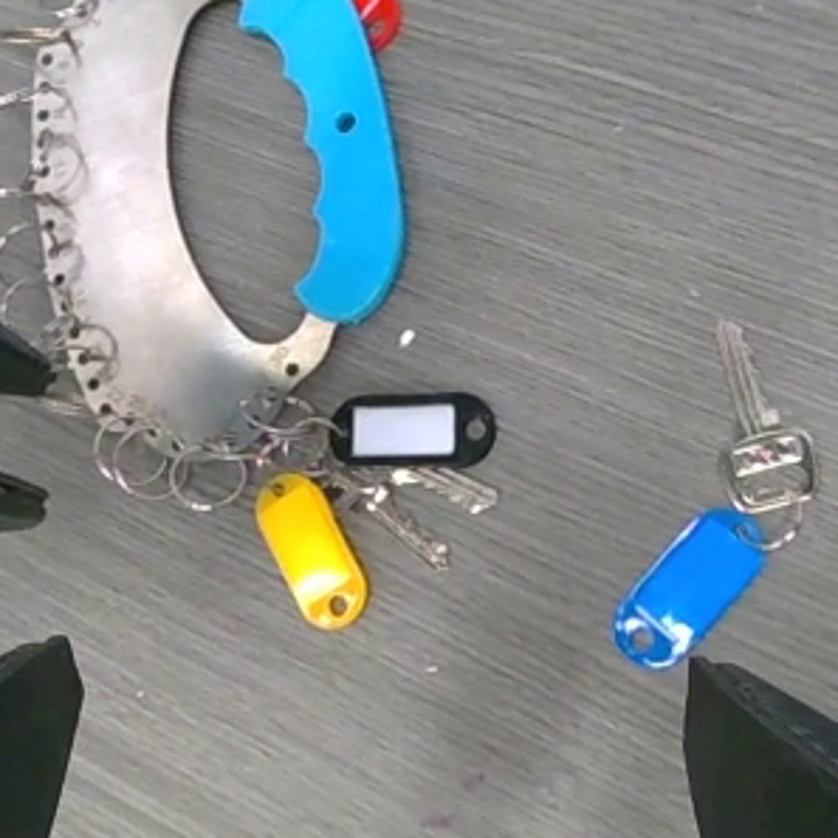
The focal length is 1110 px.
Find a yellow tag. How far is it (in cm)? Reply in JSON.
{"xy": [311, 554], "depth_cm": 31.8}
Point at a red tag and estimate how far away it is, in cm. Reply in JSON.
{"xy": [371, 4], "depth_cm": 33.4}
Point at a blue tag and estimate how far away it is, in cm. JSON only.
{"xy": [692, 585], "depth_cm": 29.1}
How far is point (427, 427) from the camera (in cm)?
31.6
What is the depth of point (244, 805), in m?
0.33
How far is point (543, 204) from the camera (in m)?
0.32
